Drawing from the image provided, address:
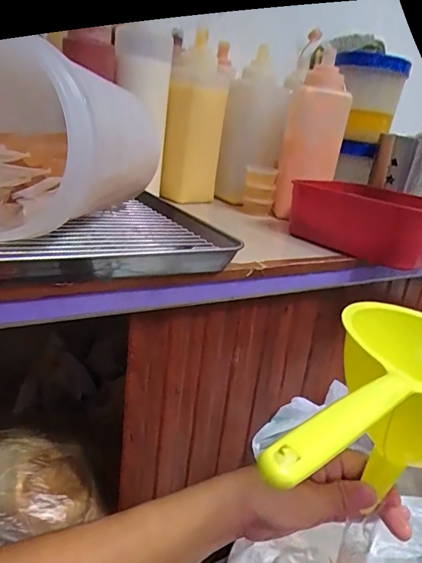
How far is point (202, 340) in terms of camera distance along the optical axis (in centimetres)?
45.0

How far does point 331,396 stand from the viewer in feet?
1.878

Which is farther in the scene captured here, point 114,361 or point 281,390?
point 114,361

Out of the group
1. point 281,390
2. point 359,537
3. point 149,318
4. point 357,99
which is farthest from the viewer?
point 357,99

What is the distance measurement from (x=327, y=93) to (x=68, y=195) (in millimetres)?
445

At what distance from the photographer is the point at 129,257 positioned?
1.116 ft

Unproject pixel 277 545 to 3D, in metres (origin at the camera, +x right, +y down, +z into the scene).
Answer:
(0.079, 0.314, 0.515)

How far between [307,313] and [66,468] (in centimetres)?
34.6

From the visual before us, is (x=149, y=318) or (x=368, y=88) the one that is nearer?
(x=149, y=318)

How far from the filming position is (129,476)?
1.467ft

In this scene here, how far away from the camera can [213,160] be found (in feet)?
2.268

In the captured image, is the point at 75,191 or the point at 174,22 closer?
the point at 75,191

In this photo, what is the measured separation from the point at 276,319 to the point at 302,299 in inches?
1.54

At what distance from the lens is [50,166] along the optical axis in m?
0.397

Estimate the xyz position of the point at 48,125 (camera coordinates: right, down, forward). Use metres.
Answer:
(-0.168, -0.161, 0.447)

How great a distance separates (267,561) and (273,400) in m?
0.184

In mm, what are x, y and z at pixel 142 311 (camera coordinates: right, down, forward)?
(-62, 27, 391)

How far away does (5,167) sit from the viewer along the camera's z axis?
0.353m

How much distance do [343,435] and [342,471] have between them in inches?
6.84

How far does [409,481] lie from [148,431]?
1.083 feet

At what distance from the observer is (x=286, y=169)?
0.662m

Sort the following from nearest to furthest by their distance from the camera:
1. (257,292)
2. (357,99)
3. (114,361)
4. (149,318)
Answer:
1. (149,318)
2. (257,292)
3. (357,99)
4. (114,361)

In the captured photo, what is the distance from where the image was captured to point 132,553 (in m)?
0.290
